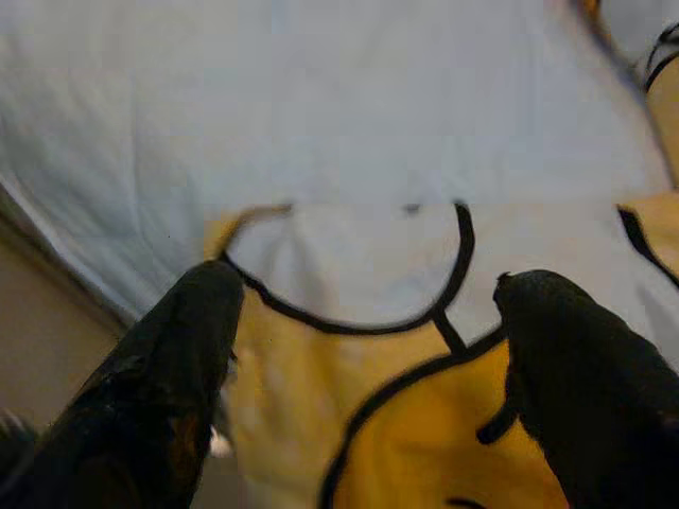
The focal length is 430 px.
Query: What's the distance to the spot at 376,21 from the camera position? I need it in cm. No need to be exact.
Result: 31 centimeters
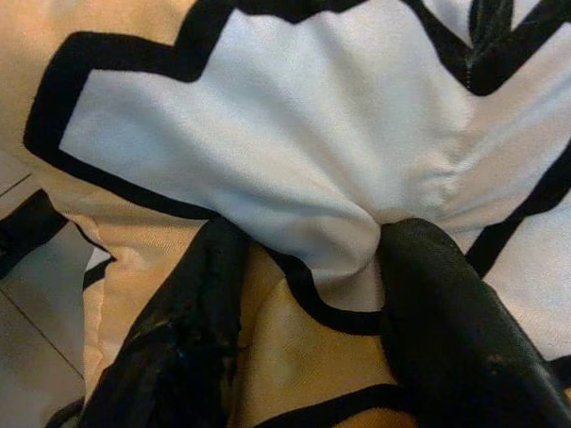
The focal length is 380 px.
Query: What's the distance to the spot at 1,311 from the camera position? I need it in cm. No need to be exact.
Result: 56 centimeters
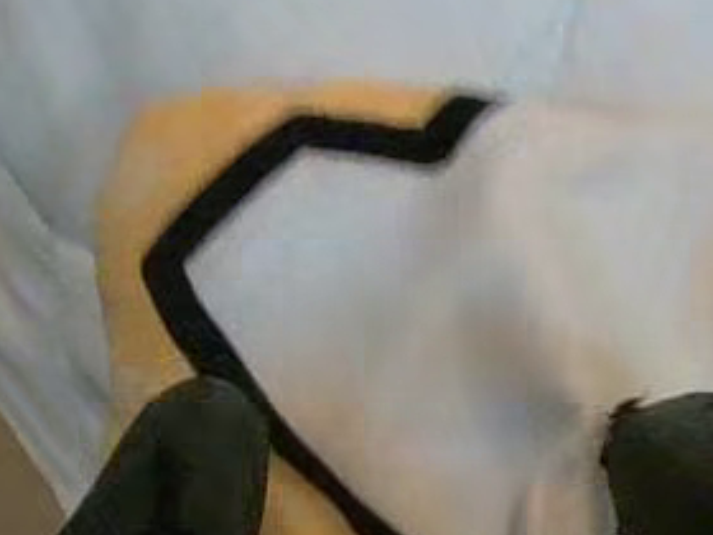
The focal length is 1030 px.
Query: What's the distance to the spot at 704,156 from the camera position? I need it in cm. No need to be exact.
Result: 13 centimeters
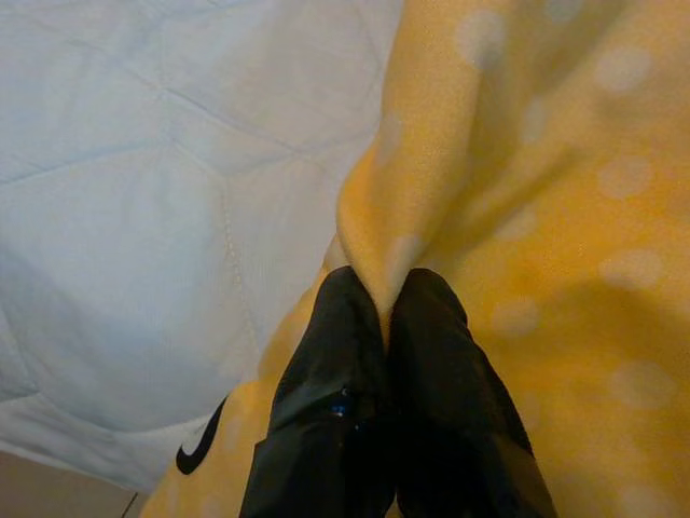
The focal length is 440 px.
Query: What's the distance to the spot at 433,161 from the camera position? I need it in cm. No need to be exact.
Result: 7 centimeters
